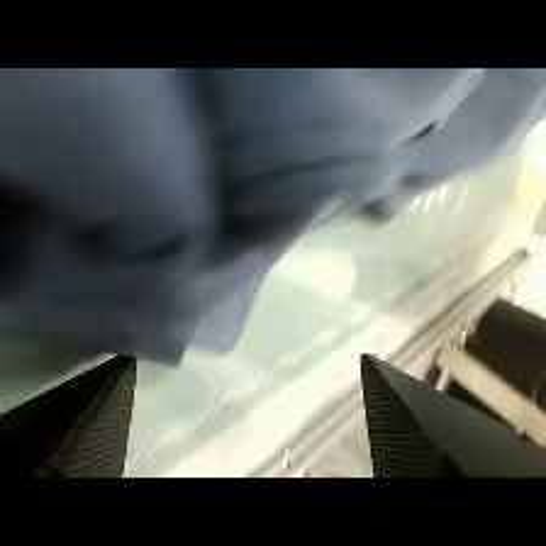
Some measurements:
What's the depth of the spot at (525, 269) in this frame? 567 mm
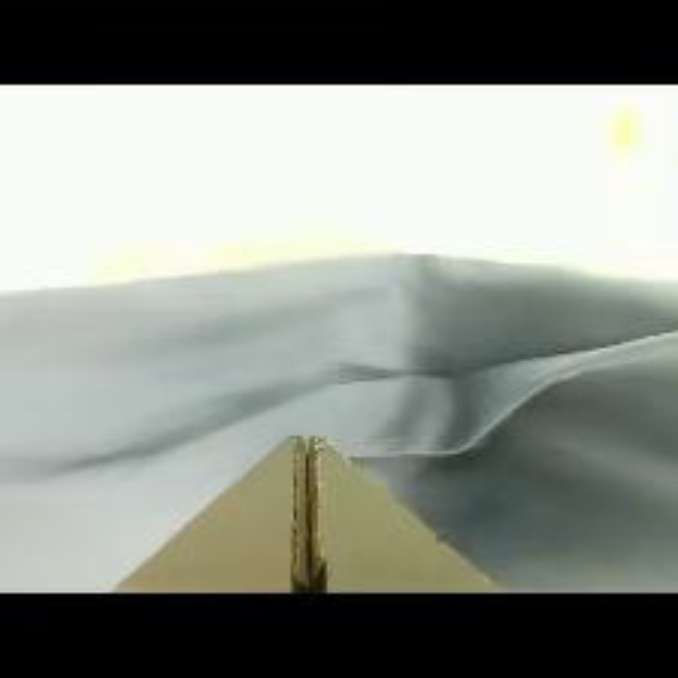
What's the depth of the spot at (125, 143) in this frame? 243 mm
